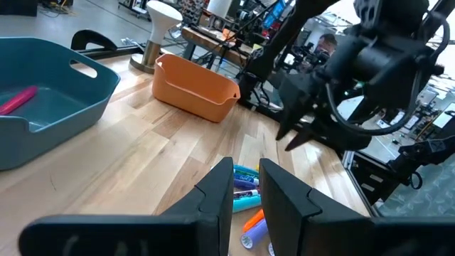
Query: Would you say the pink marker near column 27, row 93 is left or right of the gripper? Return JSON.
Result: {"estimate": "left"}
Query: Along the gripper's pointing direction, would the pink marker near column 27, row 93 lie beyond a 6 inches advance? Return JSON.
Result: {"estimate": true}
